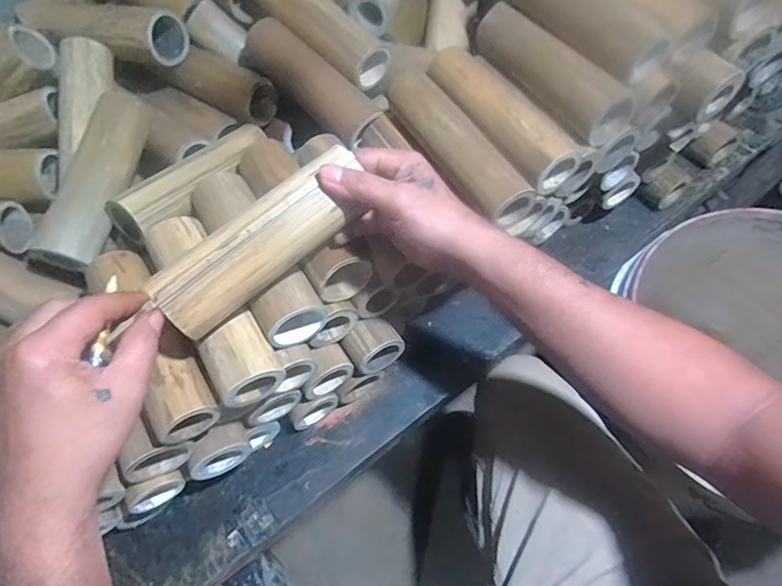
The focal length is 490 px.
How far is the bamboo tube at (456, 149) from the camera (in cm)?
45.5
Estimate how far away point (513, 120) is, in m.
0.454
